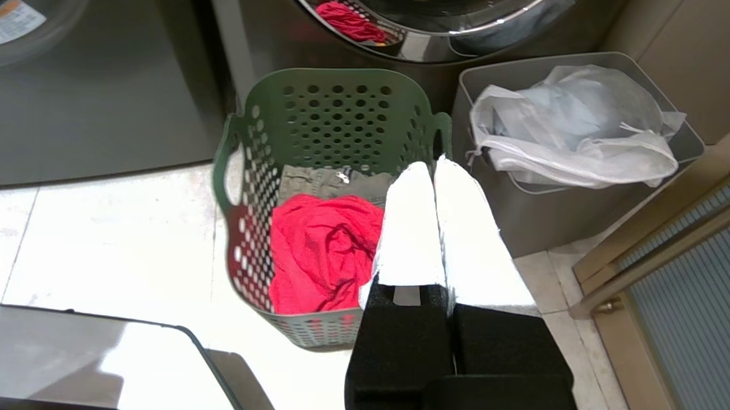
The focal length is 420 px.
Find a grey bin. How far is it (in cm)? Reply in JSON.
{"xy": [549, 216], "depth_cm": 68.3}
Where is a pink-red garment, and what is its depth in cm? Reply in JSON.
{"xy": [336, 13], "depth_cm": 60.1}
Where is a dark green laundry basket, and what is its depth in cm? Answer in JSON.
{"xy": [328, 117], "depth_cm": 71.9}
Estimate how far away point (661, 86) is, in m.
0.84
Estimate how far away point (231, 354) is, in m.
0.68
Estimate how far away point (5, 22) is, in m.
0.57
